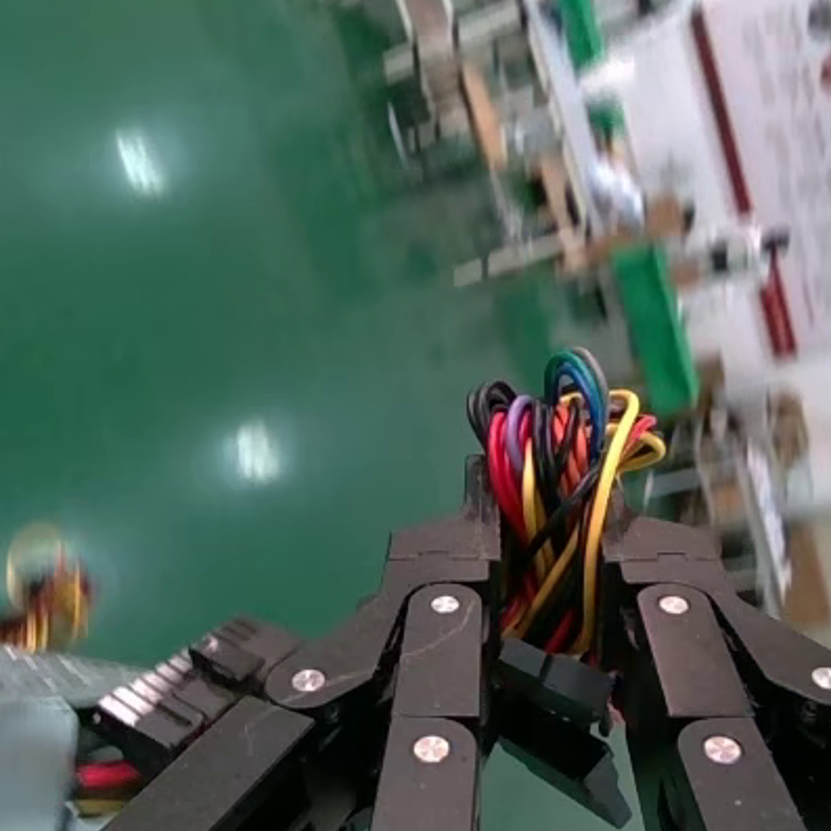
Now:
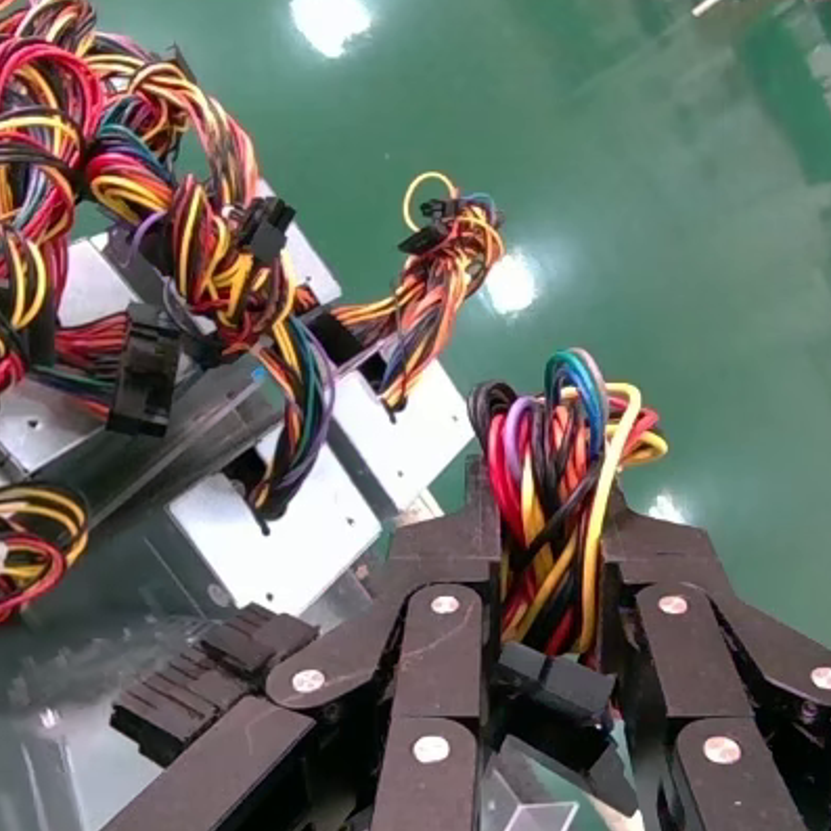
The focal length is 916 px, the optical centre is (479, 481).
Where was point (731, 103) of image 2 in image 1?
[482, 347]
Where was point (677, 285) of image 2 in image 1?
[392, 514]
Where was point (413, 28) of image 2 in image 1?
[186, 234]
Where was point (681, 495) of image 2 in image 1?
hidden
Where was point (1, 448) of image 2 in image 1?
out of view
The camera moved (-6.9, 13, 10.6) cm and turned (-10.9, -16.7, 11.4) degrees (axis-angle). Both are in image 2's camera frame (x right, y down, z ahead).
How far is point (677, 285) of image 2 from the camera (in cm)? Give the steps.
Match in image 1: (392, 514)
Lens distortion: small
With the camera's turn undone = (392, 514) rotated by (10.9, 16.7, -11.4) degrees = (652, 328)
Shift in y = 328 − 285 = 43 px
Pixels from centre = 328 − 481 = -153 px
Depth = (focal length × move down − pixels from centre × move ahead) ÷ shift = (916 × 13 − (-153) × 10.6) ÷ 43 = (11908 − (-1621.8)) ÷ 43 = 13529.8 ÷ 43 = 314.6 cm
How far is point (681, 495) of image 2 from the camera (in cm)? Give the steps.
Match in image 1: hidden, so can't triangulate
Depth ≈ 273.1 cm
